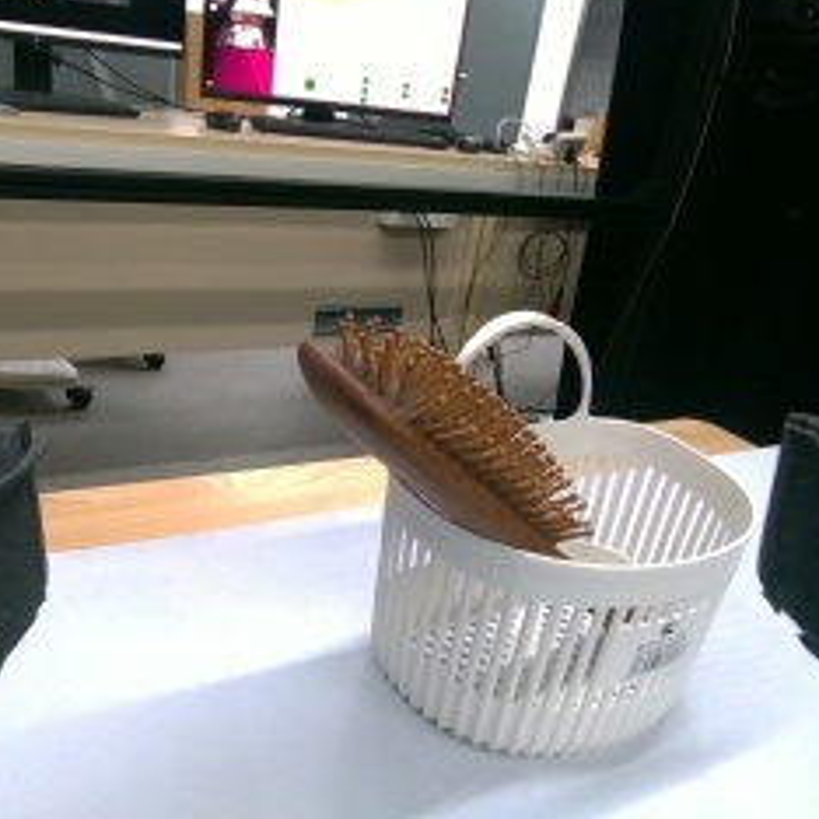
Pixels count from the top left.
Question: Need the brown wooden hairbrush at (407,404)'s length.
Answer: 10.9 centimeters

